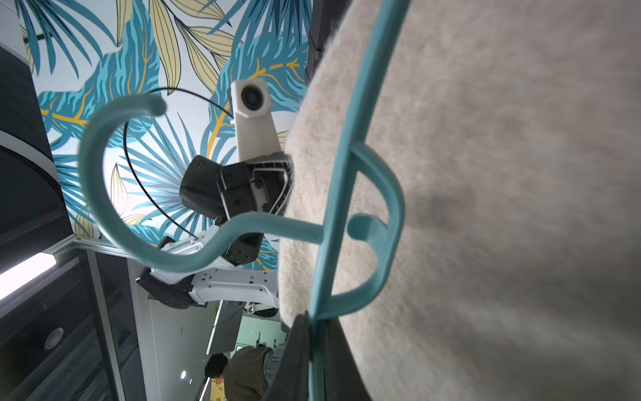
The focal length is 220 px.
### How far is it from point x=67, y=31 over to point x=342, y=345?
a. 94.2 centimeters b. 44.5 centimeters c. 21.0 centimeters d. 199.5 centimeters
a

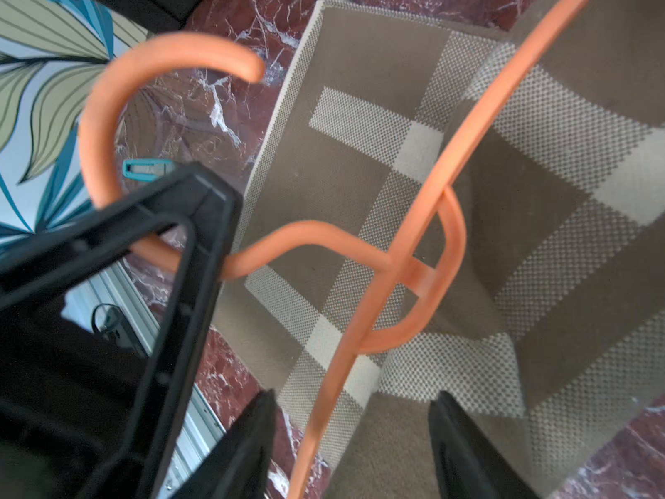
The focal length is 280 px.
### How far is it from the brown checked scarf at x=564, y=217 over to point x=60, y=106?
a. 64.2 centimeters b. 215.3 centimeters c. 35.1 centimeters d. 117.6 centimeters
a

